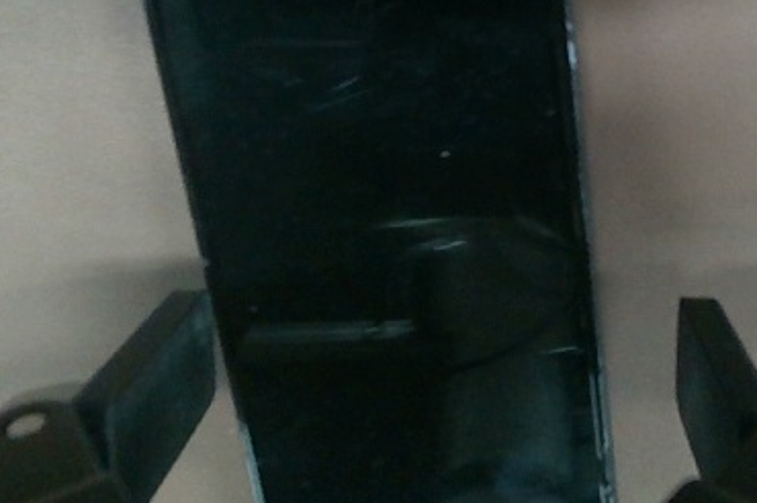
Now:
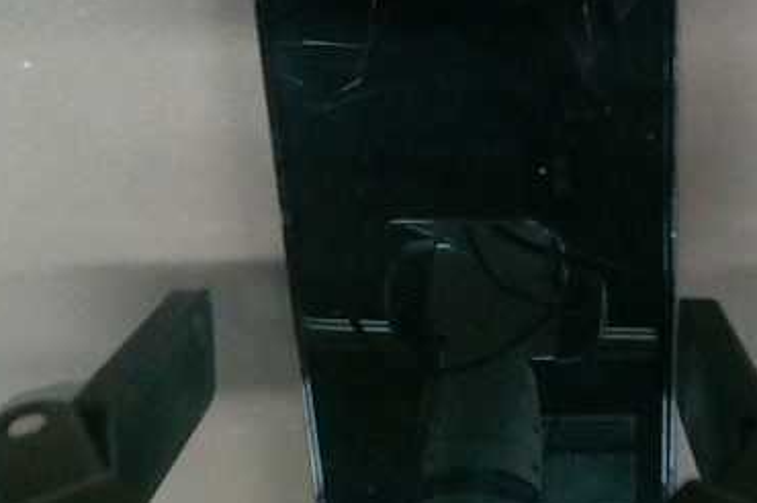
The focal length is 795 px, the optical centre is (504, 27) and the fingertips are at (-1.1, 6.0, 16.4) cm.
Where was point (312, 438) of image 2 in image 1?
[244, 434]
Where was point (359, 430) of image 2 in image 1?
[288, 423]
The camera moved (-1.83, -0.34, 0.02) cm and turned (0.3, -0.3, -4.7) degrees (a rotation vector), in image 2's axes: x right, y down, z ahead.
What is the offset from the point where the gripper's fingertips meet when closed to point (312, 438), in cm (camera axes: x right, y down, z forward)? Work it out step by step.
In image 1: (244, 434)
Lens distortion: small
Without the rotation = (244, 434) rotated by (-0.3, 0.3, 4.7) degrees = (215, 416)
Disparity in x = 215 - 312 = -97 px
Pixels from centre = 215 - 504 = -289 px
Depth = (focal length * move right - pixels from centre * move ahead) / disparity = (795 * (-1.83) - (-289) * 0.02) / (-97) = (-1454.85 - (-5.78)) / (-97) = -1449.07 / (-97) = 14.9 cm
Right of the camera = (x - centre x) * depth / focal length = (312 - 504) * 14.9 / 795 = -3.6 cm
Down from the camera = (y - centre y) * depth / focal length = (438 - 27) * 14.9 / 795 = 7.7 cm
Offset = (right, down, depth) - fingertips = (-3.6, 7.7, 14.9) - (-1.1, 6.0, 16.4) = (-2.5, 1.7, -1.5) cm
Between the fingers? maybe
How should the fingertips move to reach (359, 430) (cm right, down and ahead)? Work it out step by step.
In image 1: (288, 423)
Lens distortion: small
Without the rotation = (288, 423) rotated by (-0.3, 0.3, 4.7) degrees = (260, 409)
Disparity in x = 260 - 359 = -99 px
Pixels from centre = 260 - 504 = -244 px
Depth = (focal length * move right - pixels from centre * move ahead) / disparity = (795 * (-1.83) - (-244) * 0.02) / (-99) = (-1454.85 - (-4.88)) / (-99) = -1449.97 / (-99) = 14.6 cm
Right of the camera = (x - centre x) * depth / focal length = (359 - 504) * 14.6 / 795 = -2.7 cm
Down from the camera = (y - centre y) * depth / focal length = (430 - 27) * 14.6 / 795 = 7.4 cm
Offset = (right, down, depth) - fingertips = (-2.7, 7.4, 14.6) - (-1.1, 6.0, 16.4) = (-1.6, 1.4, -1.8) cm
Between the fingers? maybe
